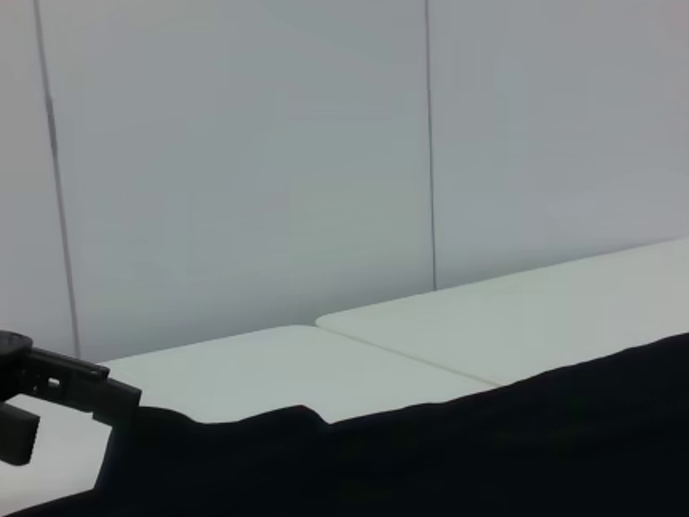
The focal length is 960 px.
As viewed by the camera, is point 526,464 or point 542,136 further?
point 542,136

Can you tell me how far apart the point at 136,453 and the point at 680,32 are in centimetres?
88.6

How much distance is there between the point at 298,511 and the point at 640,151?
0.822 metres

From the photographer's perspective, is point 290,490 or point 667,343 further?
point 667,343

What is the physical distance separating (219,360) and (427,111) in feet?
1.249

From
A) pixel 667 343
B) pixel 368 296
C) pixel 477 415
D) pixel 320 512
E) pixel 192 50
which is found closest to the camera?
pixel 320 512

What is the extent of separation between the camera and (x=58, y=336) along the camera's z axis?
0.875m

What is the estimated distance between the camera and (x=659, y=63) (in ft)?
3.874

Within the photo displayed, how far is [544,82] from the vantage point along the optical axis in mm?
1110

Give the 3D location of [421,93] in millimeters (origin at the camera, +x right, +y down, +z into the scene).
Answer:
(81, -175, 1035)

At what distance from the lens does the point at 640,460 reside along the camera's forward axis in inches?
22.25

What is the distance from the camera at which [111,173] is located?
0.881m

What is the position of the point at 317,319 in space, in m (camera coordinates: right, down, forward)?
(-0.028, 0.064, 1.012)

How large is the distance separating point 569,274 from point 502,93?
214 mm

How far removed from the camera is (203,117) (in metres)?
0.918

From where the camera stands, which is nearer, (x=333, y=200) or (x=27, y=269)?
(x=27, y=269)

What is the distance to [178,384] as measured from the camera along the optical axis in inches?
30.08

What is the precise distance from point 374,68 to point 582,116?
0.928 feet

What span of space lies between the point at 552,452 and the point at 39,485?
12.17 inches

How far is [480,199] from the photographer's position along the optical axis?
3.589 feet

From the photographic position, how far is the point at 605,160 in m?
1.169

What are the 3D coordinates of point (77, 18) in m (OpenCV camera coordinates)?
(-0.235, -0.211, 0.850)

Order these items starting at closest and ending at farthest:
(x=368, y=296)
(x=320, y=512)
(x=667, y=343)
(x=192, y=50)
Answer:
(x=320, y=512)
(x=667, y=343)
(x=192, y=50)
(x=368, y=296)
